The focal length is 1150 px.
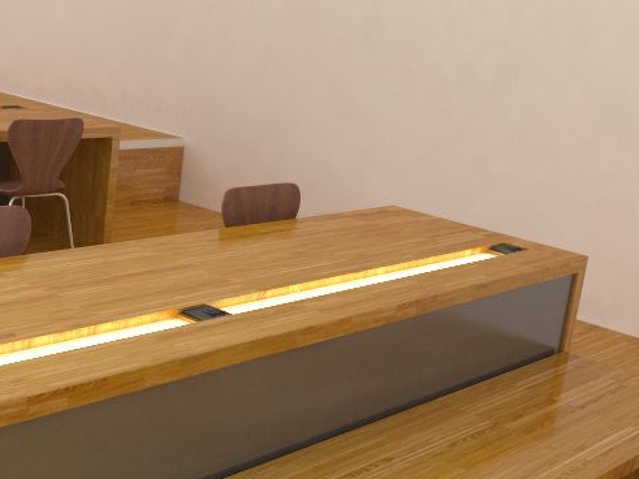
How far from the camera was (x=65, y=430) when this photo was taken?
2101 millimetres

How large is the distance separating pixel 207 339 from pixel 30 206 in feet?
11.4

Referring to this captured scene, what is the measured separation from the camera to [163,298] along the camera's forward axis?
105 inches

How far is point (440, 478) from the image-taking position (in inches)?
105

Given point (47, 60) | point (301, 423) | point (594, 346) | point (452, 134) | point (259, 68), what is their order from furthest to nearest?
point (47, 60) → point (259, 68) → point (452, 134) → point (594, 346) → point (301, 423)

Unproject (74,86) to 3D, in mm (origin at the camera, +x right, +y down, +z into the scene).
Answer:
(-1561, -976, 7298)

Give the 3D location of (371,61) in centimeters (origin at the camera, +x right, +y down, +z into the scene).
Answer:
(26, -90, 591)

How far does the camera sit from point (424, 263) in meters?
3.45

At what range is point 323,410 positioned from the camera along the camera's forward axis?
278cm

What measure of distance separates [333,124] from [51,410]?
418cm

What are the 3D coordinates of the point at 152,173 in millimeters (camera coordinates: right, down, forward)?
(-959, -378, 6604)

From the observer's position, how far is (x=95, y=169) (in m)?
5.35

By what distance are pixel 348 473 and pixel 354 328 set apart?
355 millimetres

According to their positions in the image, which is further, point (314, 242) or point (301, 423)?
point (314, 242)

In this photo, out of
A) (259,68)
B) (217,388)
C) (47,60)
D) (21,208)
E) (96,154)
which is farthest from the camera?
(47,60)

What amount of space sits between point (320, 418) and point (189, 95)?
4.19m

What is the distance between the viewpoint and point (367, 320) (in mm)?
2821

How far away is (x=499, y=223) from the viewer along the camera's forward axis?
18.3 ft

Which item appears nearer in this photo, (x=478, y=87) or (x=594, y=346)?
(x=594, y=346)

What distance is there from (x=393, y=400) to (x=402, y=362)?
0.10 metres

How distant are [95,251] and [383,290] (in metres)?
0.76

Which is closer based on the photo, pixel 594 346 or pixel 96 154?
pixel 594 346

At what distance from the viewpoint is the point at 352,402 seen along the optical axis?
2.88 metres
